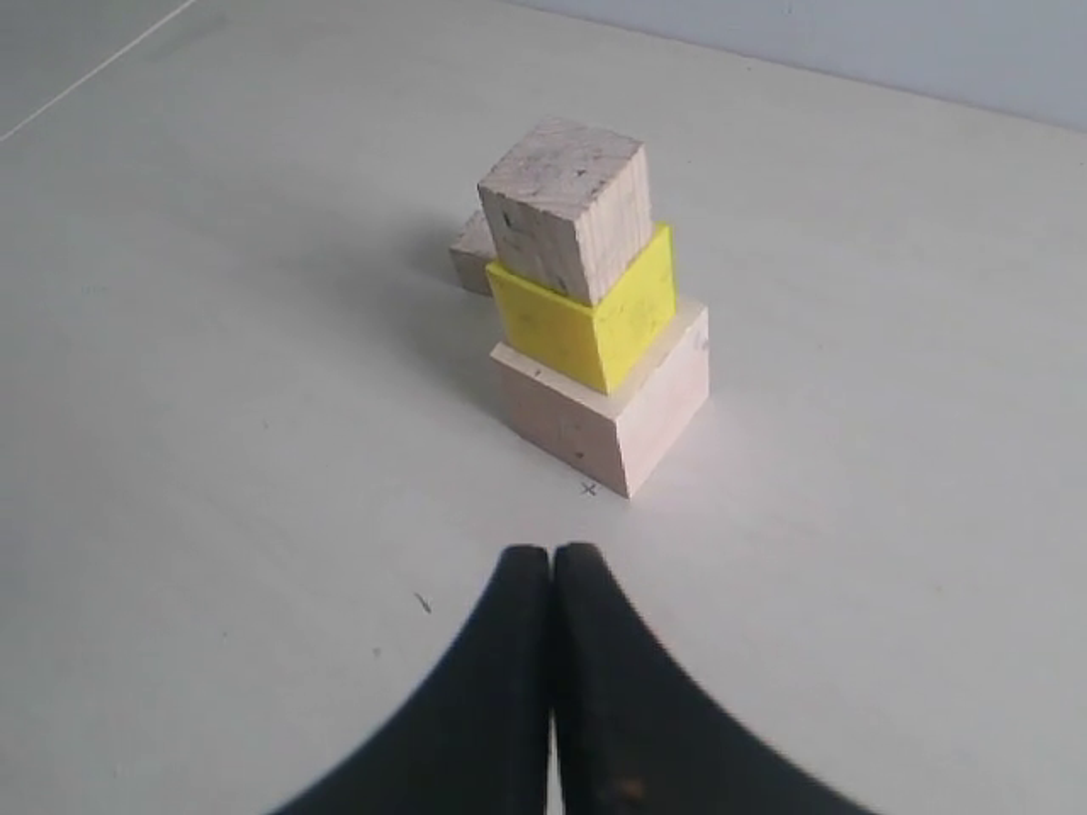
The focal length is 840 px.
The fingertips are 29.2 cm off the work surface.
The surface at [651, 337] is 9.0 cm above the work surface.
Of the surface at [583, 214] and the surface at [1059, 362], the surface at [583, 214] is higher.
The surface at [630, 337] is 10.5 cm above the work surface.
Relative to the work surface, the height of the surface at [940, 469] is 0.0 cm.
